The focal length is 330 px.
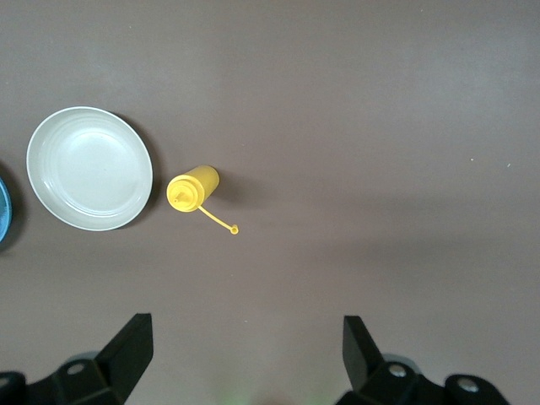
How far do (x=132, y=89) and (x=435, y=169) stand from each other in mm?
509

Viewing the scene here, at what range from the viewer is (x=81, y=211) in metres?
0.544

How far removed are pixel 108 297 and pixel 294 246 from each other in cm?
35.4

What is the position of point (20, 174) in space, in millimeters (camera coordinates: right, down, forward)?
(-421, -50, 541)

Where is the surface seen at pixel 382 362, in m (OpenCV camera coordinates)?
(0.038, 0.055, 0.113)

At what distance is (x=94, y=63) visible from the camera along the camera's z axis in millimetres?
502

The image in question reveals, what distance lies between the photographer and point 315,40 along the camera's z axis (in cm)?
49.7

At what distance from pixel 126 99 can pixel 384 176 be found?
437mm

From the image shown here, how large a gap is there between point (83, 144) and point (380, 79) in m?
0.483

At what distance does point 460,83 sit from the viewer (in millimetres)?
513

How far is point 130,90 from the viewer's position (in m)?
0.511

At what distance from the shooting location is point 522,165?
1.784 feet

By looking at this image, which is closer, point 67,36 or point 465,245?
point 67,36

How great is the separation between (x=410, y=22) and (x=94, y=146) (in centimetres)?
53.0

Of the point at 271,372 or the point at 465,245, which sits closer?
the point at 465,245

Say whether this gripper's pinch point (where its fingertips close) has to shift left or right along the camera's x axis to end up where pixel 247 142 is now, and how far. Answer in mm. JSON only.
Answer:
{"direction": "left", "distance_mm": 29}

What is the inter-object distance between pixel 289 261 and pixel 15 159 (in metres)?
0.491

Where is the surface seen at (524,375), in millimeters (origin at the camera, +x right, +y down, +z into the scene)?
(495, 336, 638)

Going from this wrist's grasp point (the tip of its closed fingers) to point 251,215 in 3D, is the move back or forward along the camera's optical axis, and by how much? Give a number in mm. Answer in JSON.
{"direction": "forward", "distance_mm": 394}

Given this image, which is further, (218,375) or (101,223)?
(218,375)

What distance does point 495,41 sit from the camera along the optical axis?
19.66 inches

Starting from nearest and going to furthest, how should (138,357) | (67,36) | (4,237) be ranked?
(138,357) → (67,36) → (4,237)

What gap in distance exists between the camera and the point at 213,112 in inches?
20.42

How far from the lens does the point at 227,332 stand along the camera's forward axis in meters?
0.612

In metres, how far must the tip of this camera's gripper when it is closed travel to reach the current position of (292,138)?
0.403

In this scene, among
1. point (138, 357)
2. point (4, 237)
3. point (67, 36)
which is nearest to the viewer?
point (138, 357)

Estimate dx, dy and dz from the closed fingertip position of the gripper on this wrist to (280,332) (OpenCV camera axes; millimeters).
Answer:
(26, 183, 449)
